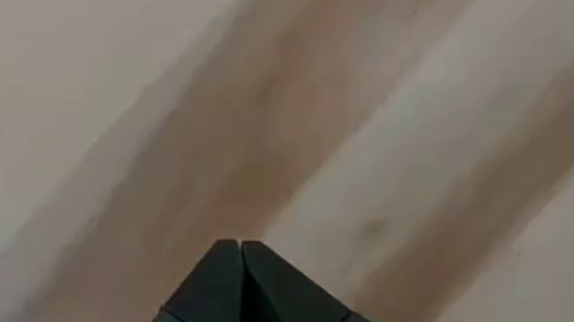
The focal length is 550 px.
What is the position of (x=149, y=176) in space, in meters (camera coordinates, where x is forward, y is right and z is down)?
(0.126, -0.033, 0.004)

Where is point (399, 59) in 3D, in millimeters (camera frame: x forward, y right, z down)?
(137, 26, -24)

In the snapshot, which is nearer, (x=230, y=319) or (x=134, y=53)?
(x=230, y=319)

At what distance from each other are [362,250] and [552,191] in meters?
0.048

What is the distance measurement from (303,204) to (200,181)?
0.082ft

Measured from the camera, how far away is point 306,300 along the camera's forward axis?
80mm

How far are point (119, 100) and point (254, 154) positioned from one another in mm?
34

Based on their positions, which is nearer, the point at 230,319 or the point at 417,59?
the point at 230,319

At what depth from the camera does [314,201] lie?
13.2cm

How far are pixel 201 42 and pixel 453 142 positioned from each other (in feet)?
0.211

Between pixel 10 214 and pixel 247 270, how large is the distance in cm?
6.5

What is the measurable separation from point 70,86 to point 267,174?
0.051 meters

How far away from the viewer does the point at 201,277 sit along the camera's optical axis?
0.278ft

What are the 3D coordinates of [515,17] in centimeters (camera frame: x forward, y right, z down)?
(14.2, 5.4, -3.4)

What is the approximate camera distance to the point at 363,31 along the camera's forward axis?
0.136 m

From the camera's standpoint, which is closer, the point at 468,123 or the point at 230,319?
the point at 230,319

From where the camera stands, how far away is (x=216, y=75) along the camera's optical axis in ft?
0.426

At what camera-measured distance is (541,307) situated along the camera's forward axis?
0.456 ft

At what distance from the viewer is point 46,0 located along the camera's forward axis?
124mm

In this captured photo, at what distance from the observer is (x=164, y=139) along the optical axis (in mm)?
127

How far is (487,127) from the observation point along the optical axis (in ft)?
0.457
